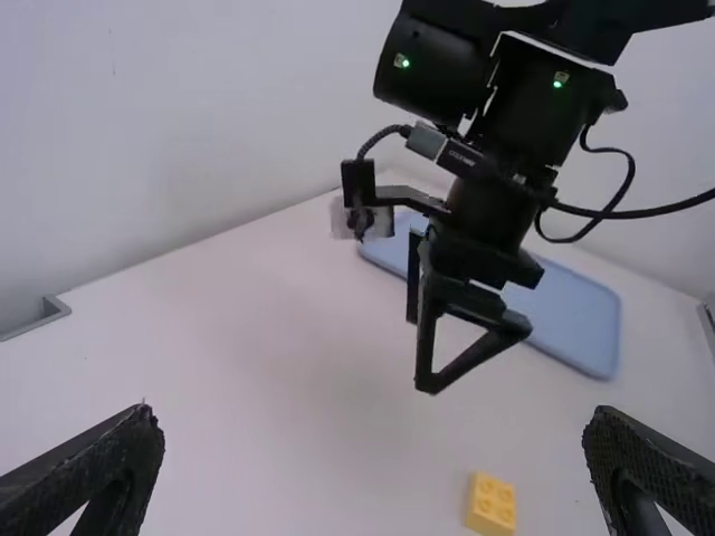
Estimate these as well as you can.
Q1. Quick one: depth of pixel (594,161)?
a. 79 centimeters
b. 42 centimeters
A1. a. 79 centimeters

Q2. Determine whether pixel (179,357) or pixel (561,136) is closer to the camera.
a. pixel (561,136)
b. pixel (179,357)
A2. a. pixel (561,136)

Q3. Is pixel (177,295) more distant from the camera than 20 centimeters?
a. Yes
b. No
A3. a. Yes

